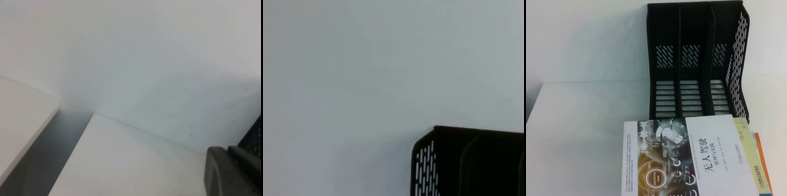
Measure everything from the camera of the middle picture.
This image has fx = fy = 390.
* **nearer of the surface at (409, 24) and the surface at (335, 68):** The surface at (409, 24).
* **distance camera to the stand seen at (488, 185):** 63 cm.
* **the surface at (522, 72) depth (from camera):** 56 cm.
